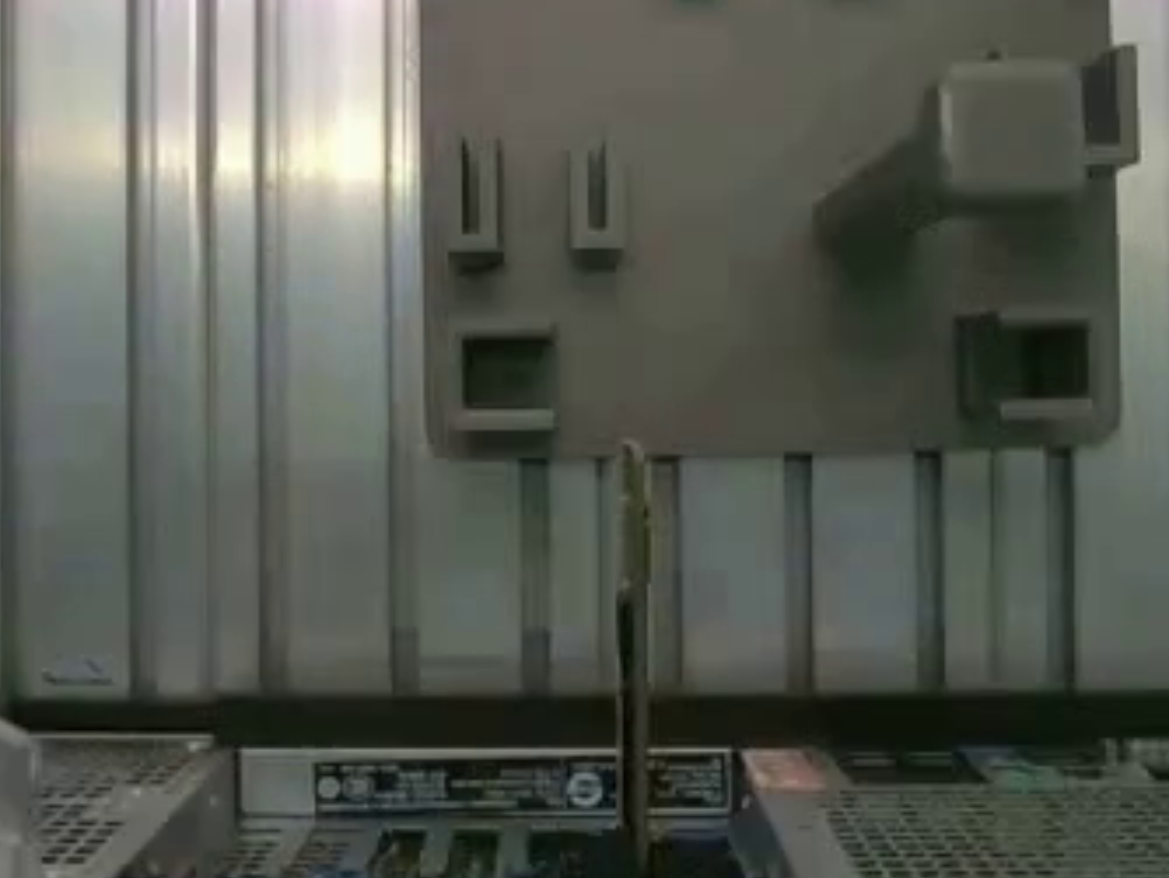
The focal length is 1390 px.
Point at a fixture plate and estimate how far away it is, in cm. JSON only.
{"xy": [768, 71], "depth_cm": 41.5}
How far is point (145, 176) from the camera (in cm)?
42.5
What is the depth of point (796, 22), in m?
0.415
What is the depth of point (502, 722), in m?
0.402
